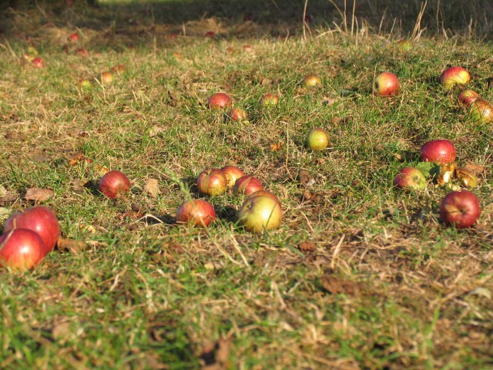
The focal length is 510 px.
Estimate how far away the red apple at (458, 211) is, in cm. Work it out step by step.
Edges: (439, 209), (481, 209)
True span ~ 22.2 cm
Span in pixels = 481 - 439 = 42 px
Distance from the camera = focal length * true span / span in pixels = 510 * 22.2 / 42 = 269.6 cm
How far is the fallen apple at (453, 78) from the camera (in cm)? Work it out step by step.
Edges: (439, 77), (470, 77)
True span ~ 26.6 cm
Span in pixels = 470 - 439 = 31 px
Distance from the camera = focal length * true span / span in pixels = 510 * 26.6 / 31 = 437.6 cm
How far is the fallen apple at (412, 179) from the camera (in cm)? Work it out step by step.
Edges: (393, 179), (427, 182)
True span ~ 21.0 cm
Span in pixels = sqrt((427 - 393)**2 + (182 - 179)**2) = 34 px
Distance from the camera = focal length * true span / span in pixels = 510 * 21.0 / 34 = 315.0 cm
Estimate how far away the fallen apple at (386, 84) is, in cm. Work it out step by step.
Edges: (373, 85), (399, 85)
True span ~ 22.4 cm
Span in pixels = 399 - 373 = 26 px
Distance from the camera = focal length * true span / span in pixels = 510 * 22.4 / 26 = 439.4 cm
